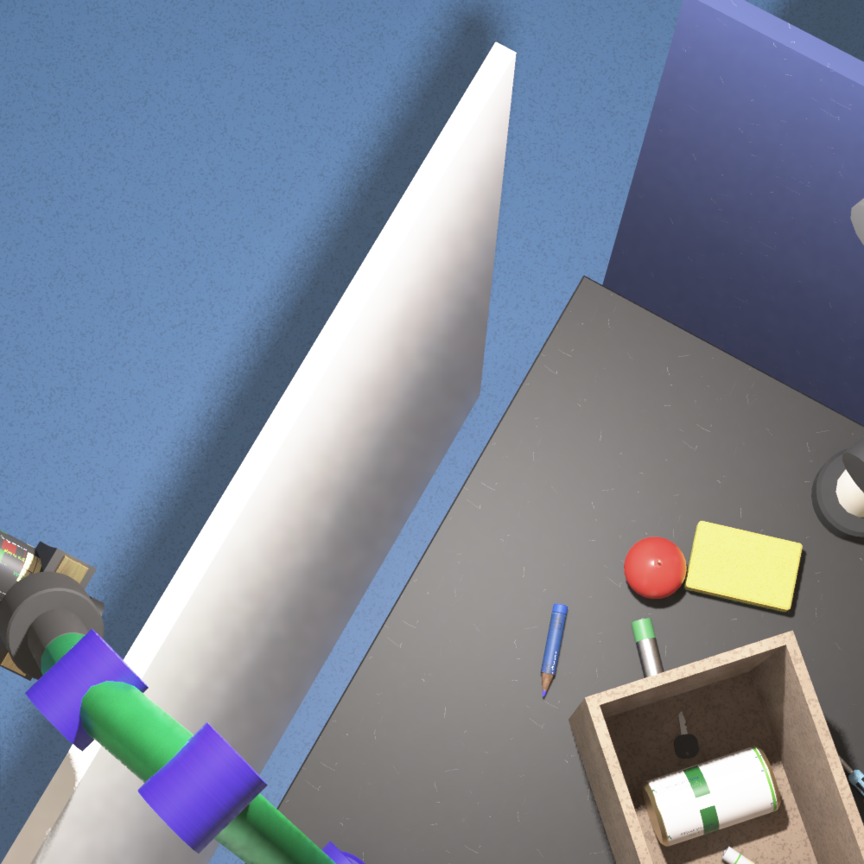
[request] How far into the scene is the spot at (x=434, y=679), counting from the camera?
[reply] ~2.07 m.
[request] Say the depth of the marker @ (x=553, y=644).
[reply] ~2.06 m.
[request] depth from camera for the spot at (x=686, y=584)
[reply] ~2.07 m.
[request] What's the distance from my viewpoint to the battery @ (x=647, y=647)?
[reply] ~2.06 m.
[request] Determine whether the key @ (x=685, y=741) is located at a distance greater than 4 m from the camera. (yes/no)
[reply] No.
